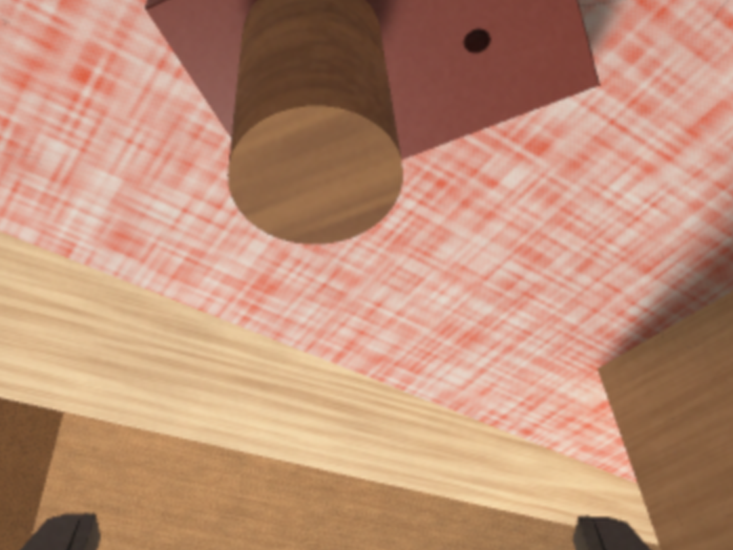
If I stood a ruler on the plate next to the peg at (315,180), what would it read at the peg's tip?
roughly 2.1 in
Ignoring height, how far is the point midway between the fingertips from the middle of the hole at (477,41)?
roughly 1.5 in
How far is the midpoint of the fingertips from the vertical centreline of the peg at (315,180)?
roughly 0.4 in
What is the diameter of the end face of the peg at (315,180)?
roughly 1.3 in
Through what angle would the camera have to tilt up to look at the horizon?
roughly 45 degrees
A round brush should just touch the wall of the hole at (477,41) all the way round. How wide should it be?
roughly 0.3 in
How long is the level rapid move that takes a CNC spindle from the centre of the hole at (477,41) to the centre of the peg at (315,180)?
roughly 1.6 in
